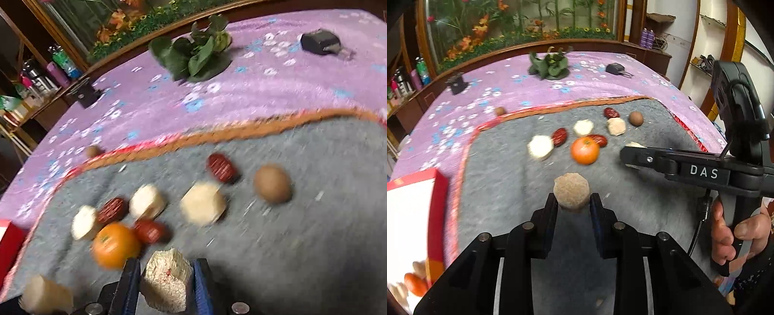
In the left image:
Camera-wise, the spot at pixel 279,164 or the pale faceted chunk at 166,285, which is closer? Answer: The pale faceted chunk at 166,285
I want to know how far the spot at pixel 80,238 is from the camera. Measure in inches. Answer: 7.0 inches
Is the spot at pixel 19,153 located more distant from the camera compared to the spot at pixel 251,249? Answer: Yep
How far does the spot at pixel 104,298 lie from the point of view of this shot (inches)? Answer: 3.0 inches
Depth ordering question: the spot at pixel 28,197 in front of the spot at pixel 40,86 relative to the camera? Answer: Yep
